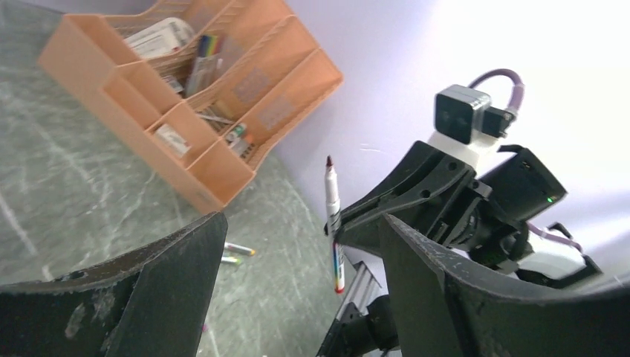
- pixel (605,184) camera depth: 71 cm
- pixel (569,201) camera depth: 74 cm
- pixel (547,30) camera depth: 68 cm
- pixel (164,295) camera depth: 9 cm
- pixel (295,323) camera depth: 55 cm
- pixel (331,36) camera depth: 82 cm
